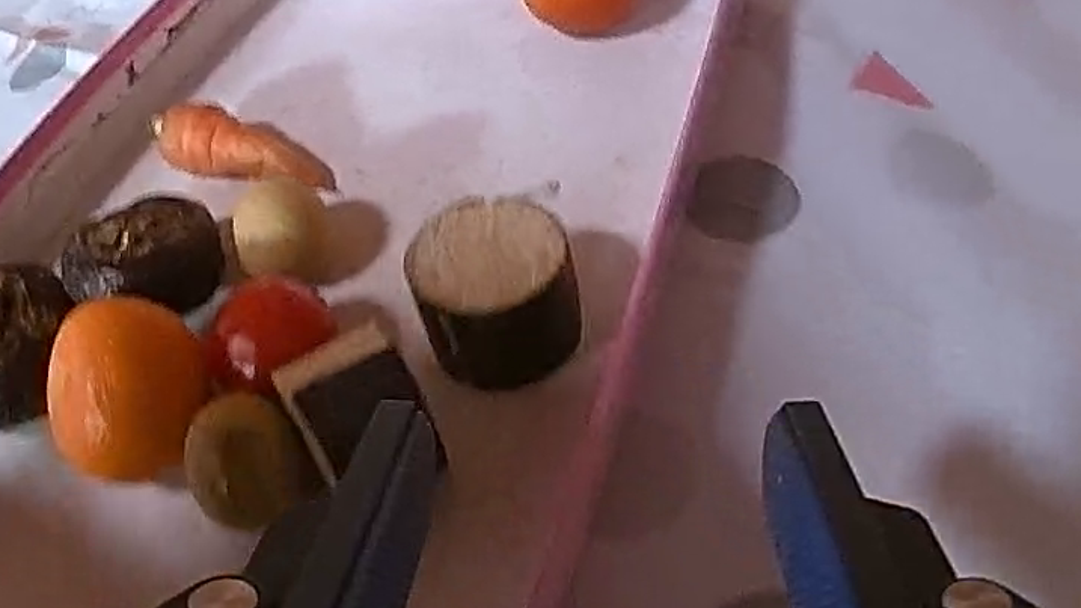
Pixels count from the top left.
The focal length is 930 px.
Input: If things can only be pushed rightward in the camera's view, which of the carrot or the cut dark cylinder at [493, 293] should be pushed to widen the gap between them?
(a) the cut dark cylinder (b) the carrot
Output: a
Input: Pulling the kiwi to centre it in the picture: is the leading edge its right or left side?
(a) left (b) right
Output: b
Input: If someone looked at this image through the back of the sheet, on which side of the cut dark cylinder at [493, 293] would they see the kiwi, right or left?
(a) left (b) right
Output: b
Input: If this photo were mirrored left to right, would the potato end up on the right half?
(a) no (b) yes
Output: b
